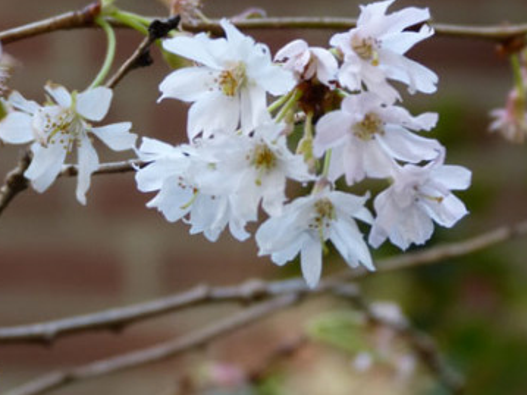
### In the real world, how wide is the flower cluster @ <322, 135>? A rough figure will do. Answer in a sentence.
To fit around the flower cluster @ <322, 135>, the fingers should spread 97 mm.

### How far into the scene is the flower cluster @ <322, 135>, counting from the camera? A rough figure will do. Answer in a sentence.
The z-distance from the camera to the flower cluster @ <322, 135> is 604 mm.

